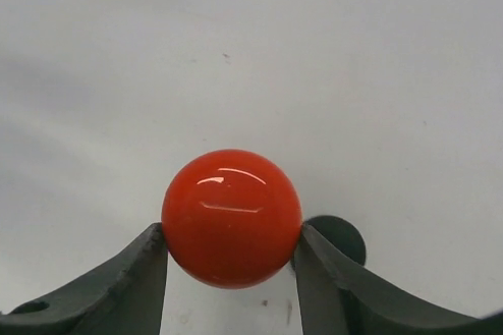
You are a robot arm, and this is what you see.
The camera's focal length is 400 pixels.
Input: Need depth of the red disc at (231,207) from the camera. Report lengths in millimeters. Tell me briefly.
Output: The z-distance from the camera to the red disc at (231,207) is 129 mm.
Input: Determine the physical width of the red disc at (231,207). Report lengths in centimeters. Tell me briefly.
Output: To fit around the red disc at (231,207), the fingers should spread 4.7 cm.
